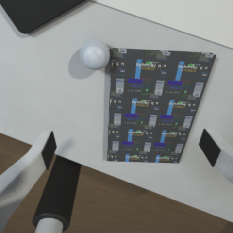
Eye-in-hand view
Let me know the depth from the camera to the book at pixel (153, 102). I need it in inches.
10.5 in
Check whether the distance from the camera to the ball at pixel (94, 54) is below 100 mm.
no
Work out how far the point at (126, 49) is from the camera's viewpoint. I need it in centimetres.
23.5 cm
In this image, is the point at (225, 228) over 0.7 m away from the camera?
yes
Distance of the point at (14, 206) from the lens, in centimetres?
8.3 cm
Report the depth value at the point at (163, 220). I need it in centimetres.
160.7 cm
